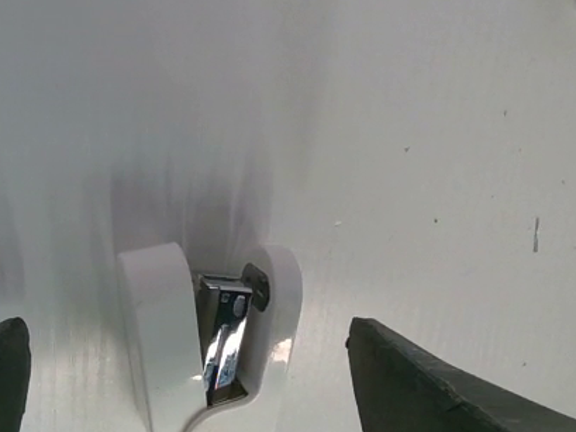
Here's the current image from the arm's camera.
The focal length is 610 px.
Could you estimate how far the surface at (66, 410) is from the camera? In camera coordinates, the surface at (66, 410) has a depth of 16.2 centimeters.
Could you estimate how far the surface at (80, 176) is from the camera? In camera coordinates, the surface at (80, 176) has a depth of 15.1 centimeters.
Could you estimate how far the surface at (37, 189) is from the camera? In camera coordinates, the surface at (37, 189) has a depth of 14.6 centimeters.
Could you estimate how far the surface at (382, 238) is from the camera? In camera coordinates, the surface at (382, 238) has a depth of 19.7 centimeters.
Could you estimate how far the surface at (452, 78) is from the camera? In camera coordinates, the surface at (452, 78) has a depth of 19.5 centimeters.
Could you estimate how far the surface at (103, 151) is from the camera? In camera coordinates, the surface at (103, 151) has a depth of 15.2 centimeters.
